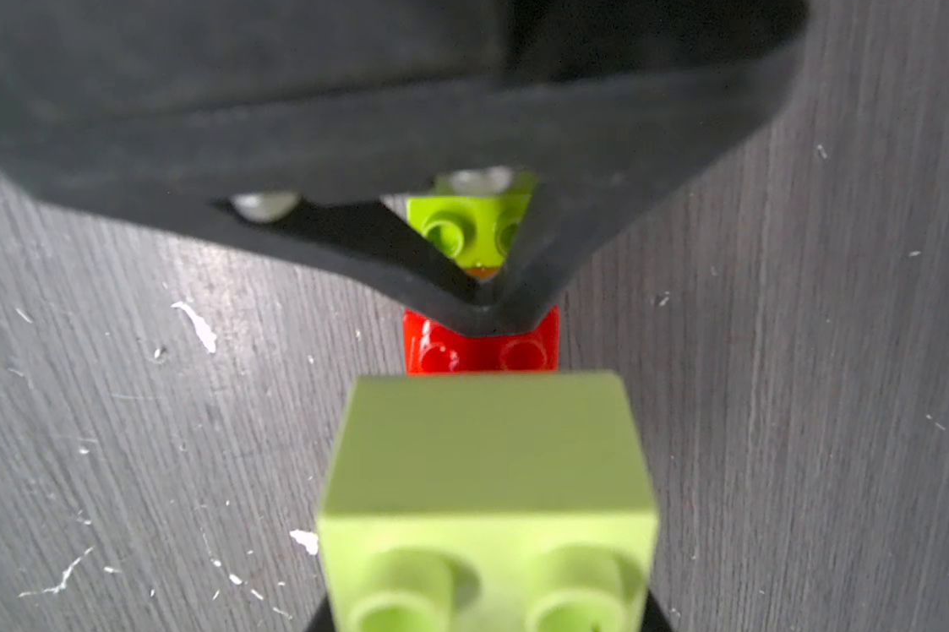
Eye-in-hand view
| offset to the yellow-green brick at [486, 526], gripper frame | left by 0 cm, up by 4 cm and back by 3 cm |
